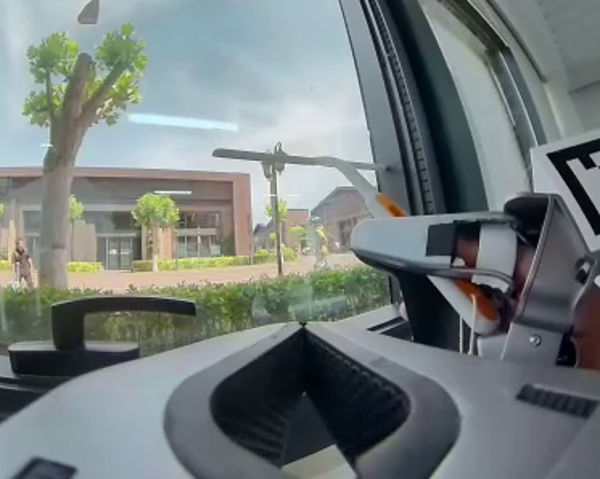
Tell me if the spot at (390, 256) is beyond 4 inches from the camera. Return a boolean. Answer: true
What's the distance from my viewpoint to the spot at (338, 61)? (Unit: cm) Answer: about 36.3 centimetres
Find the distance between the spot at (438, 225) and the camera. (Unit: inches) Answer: about 5.0 inches
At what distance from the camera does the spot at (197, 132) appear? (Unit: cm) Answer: about 26.1 centimetres
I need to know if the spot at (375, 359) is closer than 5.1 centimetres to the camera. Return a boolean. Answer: false
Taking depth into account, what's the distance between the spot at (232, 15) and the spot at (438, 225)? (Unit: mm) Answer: about 418 millimetres
